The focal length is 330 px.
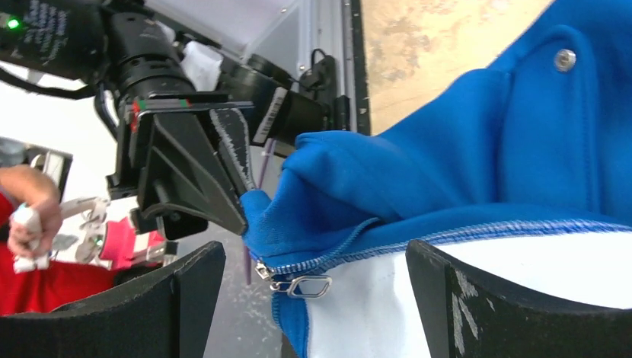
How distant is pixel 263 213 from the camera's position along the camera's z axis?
0.520 ft

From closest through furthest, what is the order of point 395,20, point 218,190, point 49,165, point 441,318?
1. point 441,318
2. point 218,190
3. point 395,20
4. point 49,165

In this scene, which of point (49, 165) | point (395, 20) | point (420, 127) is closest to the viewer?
point (420, 127)

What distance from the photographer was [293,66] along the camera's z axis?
0.533m

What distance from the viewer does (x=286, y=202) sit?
0.164 metres

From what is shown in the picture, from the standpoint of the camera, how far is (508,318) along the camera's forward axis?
0.220ft

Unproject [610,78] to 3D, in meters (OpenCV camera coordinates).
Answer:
(0.164, -0.056, 0.182)

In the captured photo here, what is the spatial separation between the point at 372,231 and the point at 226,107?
120 millimetres

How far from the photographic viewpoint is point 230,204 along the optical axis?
0.167 meters

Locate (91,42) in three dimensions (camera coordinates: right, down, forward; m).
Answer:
(-0.144, -0.087, 0.207)

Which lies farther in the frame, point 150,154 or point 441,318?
point 150,154

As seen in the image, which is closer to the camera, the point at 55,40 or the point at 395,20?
the point at 55,40

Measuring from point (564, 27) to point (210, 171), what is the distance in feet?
0.702

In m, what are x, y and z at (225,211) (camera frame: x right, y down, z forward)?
(-0.048, 0.016, 0.171)

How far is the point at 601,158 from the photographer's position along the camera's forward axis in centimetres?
17.9

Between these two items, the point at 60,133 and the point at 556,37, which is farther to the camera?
the point at 60,133

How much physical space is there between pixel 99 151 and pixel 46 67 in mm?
2536

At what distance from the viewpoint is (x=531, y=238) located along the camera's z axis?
15.8cm

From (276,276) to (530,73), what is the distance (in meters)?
0.206

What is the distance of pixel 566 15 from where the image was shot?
20.9 cm

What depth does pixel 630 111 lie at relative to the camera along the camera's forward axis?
0.176m

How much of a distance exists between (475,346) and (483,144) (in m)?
0.164

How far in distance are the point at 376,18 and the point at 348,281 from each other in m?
0.344
